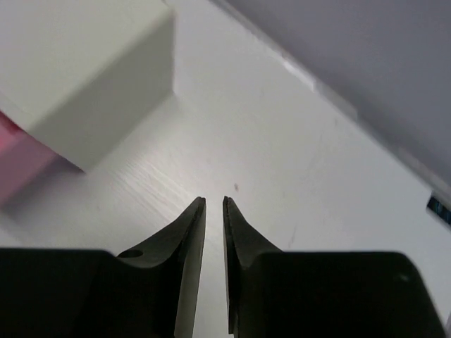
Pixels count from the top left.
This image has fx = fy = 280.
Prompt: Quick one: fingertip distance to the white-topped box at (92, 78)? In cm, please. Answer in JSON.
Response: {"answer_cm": 16.2}

